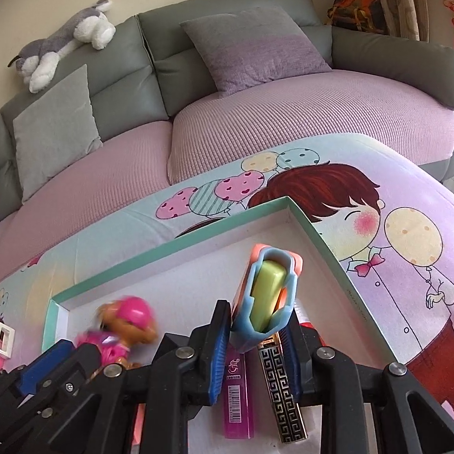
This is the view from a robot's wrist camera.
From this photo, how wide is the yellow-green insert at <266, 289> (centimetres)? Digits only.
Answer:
1.2
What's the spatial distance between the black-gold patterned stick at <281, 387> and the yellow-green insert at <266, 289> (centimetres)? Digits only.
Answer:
7.4
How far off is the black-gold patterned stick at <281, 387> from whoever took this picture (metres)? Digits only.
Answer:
0.125
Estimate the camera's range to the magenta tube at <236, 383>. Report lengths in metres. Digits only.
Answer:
0.139
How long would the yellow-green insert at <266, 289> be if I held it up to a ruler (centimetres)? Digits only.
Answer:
3.0
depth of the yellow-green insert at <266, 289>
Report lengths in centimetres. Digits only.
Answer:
9.5
